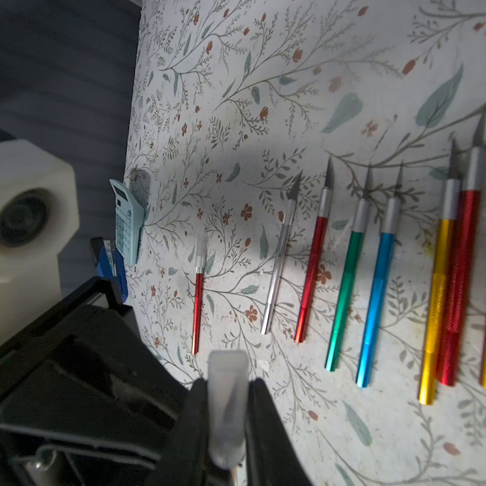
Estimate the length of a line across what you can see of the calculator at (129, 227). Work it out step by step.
True span: about 13.8 cm
Endpoints: (126, 187), (133, 265)
Span in the image = sqrt((133 - 126)^2 + (265 - 187)^2) = 78 px
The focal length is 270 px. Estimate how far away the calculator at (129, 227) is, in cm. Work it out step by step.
Depth = focal length * true span / span in the image = 270 * 13.8 / 78 = 47.8 cm
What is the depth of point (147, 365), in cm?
11.2
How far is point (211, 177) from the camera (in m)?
0.337
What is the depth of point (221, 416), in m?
0.079
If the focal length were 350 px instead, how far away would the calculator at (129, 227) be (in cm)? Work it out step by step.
Depth = focal length * true span / span in the image = 350 * 13.8 / 78 = 61.9 cm
